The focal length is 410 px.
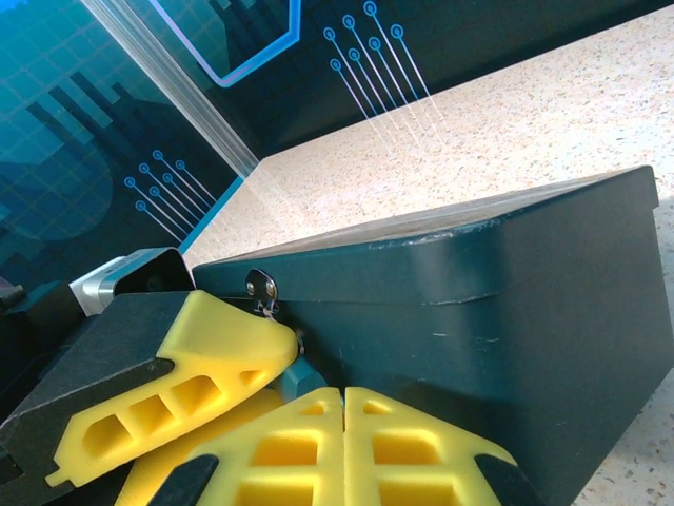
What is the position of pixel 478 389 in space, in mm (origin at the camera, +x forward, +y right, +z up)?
(89, 30, -29)

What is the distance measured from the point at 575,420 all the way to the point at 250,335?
0.294 ft

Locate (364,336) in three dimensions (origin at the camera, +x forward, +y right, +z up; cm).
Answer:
(11.3, 0.7, -2.2)

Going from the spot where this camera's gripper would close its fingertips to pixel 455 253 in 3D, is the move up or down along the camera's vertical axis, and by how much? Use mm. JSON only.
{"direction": "up", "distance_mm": 35}

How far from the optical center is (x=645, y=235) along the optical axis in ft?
0.446

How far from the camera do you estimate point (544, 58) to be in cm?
42.9

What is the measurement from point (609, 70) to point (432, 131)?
0.172 metres

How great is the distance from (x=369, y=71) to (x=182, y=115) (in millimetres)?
396

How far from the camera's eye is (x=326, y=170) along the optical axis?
0.570 metres

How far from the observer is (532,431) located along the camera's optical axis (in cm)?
9.3

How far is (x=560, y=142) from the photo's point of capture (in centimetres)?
32.1

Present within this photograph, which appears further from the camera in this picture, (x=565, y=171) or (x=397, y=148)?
(x=397, y=148)

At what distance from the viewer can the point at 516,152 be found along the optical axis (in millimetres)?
346

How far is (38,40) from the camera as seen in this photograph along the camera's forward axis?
62.7cm

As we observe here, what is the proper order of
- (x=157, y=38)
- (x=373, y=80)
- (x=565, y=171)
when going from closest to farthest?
1. (x=565, y=171)
2. (x=373, y=80)
3. (x=157, y=38)

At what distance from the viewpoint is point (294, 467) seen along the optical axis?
0.061 m

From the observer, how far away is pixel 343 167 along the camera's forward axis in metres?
0.541

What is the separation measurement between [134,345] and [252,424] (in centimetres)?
5.1

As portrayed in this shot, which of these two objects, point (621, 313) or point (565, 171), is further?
point (565, 171)

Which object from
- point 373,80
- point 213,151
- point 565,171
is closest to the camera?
point 565,171

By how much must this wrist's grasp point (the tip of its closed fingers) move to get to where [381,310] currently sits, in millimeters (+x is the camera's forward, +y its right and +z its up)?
(11, 10, 21)

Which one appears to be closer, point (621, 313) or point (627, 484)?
point (621, 313)

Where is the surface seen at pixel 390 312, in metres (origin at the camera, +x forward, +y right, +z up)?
(0.102, 0.013, -0.014)

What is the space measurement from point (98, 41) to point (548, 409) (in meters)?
0.840

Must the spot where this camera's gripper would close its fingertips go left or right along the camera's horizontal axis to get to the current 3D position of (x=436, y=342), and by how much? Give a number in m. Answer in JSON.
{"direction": "right", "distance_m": 0.021}

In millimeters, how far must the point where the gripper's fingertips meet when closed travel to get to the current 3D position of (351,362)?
29

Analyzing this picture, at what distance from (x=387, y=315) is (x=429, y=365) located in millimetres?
16
